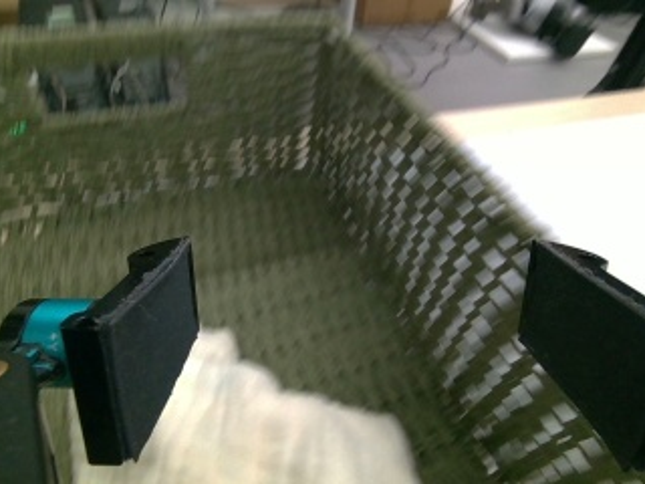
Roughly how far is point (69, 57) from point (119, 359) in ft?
0.731

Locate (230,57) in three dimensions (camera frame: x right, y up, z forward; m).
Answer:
(-0.055, 0.110, 0.259)

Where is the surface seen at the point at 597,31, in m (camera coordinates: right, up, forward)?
(1.489, 1.143, 2.372)

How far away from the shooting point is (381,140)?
0.228m

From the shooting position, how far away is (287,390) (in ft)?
0.724

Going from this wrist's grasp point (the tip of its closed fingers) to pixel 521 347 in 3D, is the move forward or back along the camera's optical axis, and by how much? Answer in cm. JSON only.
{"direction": "forward", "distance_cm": 5.2}

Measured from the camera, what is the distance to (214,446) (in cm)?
19.5

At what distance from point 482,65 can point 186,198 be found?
208.8cm

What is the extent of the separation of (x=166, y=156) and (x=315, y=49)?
119mm

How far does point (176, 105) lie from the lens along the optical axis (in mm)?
268

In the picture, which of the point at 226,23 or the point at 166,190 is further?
the point at 166,190

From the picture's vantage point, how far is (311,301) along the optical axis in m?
0.260

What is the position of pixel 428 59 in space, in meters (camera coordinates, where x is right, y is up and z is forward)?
(0.493, 0.855, 2.048)

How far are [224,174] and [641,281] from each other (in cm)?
30.2

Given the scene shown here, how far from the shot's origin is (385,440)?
0.209 meters

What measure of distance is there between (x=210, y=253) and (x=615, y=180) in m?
0.352

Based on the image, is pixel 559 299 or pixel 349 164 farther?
pixel 349 164

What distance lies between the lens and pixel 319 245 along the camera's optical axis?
291mm

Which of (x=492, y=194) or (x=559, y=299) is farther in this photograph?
(x=492, y=194)

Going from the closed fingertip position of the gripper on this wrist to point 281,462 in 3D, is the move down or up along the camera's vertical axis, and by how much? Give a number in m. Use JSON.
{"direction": "down", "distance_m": 0.089}

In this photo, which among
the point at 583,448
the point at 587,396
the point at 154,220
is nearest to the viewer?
the point at 587,396

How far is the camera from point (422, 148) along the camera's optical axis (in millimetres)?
197

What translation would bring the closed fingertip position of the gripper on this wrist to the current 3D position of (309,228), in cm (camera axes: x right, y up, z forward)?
(-1.7, 1.6, 18.6)

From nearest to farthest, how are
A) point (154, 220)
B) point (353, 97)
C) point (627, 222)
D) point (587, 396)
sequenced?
point (587, 396)
point (353, 97)
point (154, 220)
point (627, 222)

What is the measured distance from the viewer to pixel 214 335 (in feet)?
0.777

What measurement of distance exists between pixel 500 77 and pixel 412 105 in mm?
2049

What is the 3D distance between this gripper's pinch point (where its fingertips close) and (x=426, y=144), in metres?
0.101
